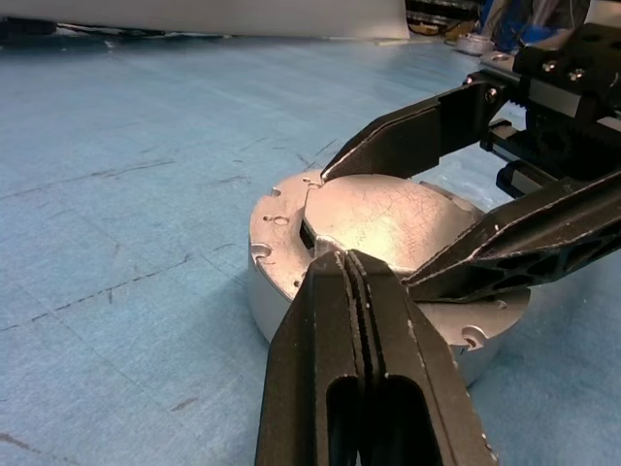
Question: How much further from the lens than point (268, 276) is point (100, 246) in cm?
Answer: About 4.9 cm

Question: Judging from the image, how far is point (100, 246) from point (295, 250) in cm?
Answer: About 9.2 cm

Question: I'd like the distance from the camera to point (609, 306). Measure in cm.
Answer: About 17.4 cm

